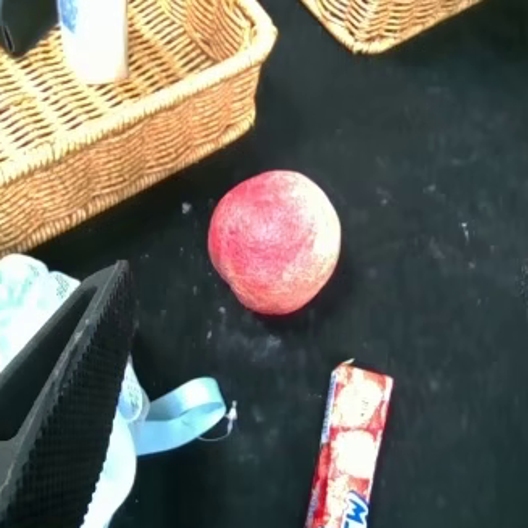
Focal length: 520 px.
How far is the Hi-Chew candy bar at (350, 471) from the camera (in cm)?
25.1
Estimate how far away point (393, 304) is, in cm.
30.8
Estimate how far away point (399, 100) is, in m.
0.373
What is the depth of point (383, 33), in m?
0.380
